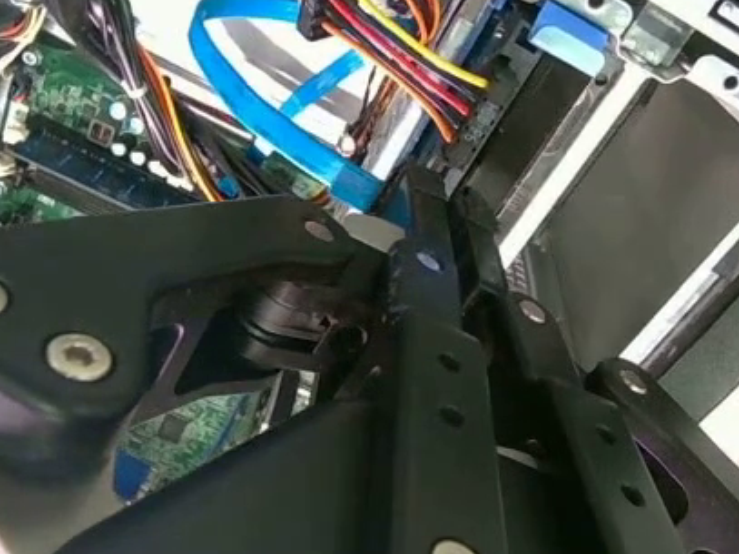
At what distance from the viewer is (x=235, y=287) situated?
3.98 inches

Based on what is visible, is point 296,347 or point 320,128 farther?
point 320,128

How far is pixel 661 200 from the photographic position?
24.1cm

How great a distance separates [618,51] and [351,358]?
0.306ft

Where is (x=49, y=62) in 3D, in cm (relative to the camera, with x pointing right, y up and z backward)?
(-14.2, 9.5, -31.9)

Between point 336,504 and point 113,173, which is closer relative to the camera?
point 336,504

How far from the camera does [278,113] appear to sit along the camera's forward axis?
0.553 ft

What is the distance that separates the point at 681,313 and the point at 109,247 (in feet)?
0.464

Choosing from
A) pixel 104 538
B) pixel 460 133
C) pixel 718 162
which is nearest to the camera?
pixel 104 538

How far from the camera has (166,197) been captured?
332 millimetres

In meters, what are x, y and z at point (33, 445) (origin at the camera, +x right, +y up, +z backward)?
(-0.032, -0.016, -0.069)

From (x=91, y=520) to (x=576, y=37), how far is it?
13.0cm

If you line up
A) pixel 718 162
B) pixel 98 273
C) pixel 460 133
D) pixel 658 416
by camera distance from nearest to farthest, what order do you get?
pixel 98 273, pixel 658 416, pixel 460 133, pixel 718 162

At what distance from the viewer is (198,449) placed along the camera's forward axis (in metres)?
0.438

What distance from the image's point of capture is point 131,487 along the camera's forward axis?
44.2 centimetres

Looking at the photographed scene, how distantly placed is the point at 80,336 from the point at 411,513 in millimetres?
38

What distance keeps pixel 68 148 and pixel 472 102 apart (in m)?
0.230

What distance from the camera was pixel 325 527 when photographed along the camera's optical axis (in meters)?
0.072

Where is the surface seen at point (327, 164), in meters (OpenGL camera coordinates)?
(-0.010, 0.026, -0.166)

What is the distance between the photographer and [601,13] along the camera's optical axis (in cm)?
15.1

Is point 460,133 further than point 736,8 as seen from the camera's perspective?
Yes

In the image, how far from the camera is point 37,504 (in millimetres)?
69

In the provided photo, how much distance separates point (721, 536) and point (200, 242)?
0.276ft
